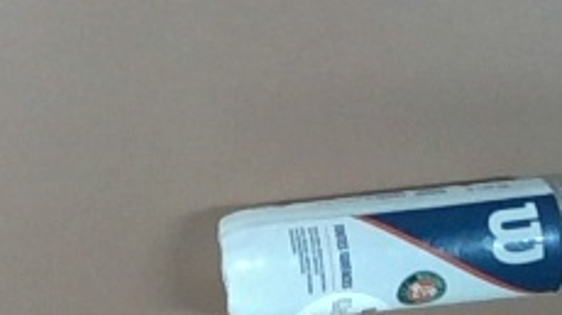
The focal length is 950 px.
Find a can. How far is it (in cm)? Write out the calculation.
Position in the image: (487, 238)
Edge pixels: (394, 192), (407, 308)
Apparent span = √((407 − 394)² + (308 − 192)²) = 117 px
Physical span ≈ 7.2 cm
Depth = focal length × physical span ÷ apparent span = 950 × 7.2 ÷ 117 = 58.5 cm
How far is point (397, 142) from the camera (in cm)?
63.7
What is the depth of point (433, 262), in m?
0.576
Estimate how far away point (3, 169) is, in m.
0.643
